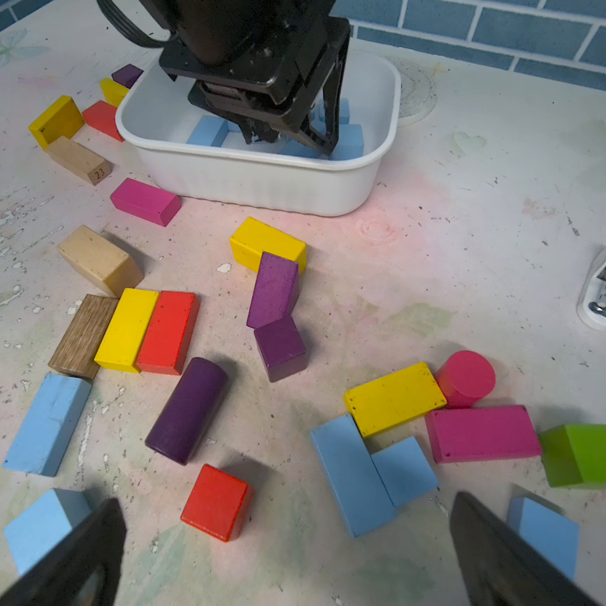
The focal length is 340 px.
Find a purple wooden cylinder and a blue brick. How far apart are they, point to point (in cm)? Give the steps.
Purple wooden cylinder: pixel (185, 417), depth ≈ 21.4 cm
Blue brick: pixel (43, 436), depth ≈ 22.6 cm
Gap across the image ≈ 9.9 cm
Depth gap = 22.6 - 21.4 = 1.2 cm
Total distance = sqrt(gap across the image^2 + depth gap^2) = sqrt(9.9^2 + 1.2^2) = 10.0 cm
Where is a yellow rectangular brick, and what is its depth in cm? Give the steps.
Location: (400, 396)
Edges: (352, 416), (436, 382)
Size in pixels = sqrt((436 - 352)^2 + (416 - 382)^2) = 91 px
True size ≈ 6.1 cm
Depth = focal length * true size / size in pixels = 340 * 6.1 / 91 = 22.8 cm
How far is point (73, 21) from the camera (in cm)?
55.5
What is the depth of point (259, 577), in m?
0.20
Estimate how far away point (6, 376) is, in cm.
26.3
